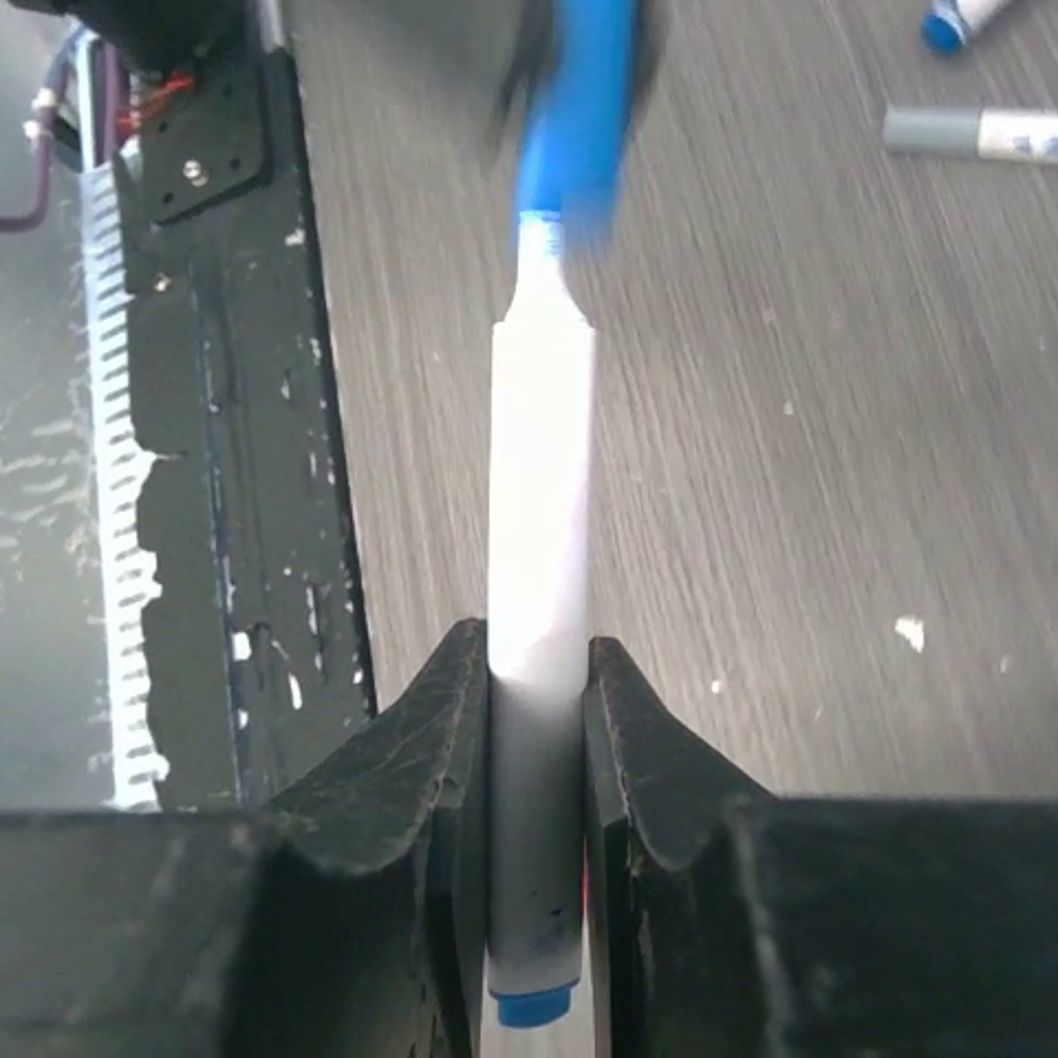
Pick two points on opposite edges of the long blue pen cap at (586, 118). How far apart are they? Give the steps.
Physical span ≈ 1.1 cm
Endpoints: (530, 111), (624, 124)
Span in pixels = √((624 - 530)² + (124 - 111)²) = 95 px
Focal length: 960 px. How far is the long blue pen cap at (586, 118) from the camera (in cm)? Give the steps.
Distance from the camera = focal length · physical span / span in pixels = 960 · 1.1 / 95 = 11.1 cm
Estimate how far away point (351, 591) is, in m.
0.37
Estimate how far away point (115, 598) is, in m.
0.42
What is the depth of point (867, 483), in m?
0.30
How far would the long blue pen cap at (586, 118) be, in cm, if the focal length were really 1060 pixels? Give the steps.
Distance from the camera = focal length · physical span / span in pixels = 1060 · 1.1 / 95 = 12.3 cm
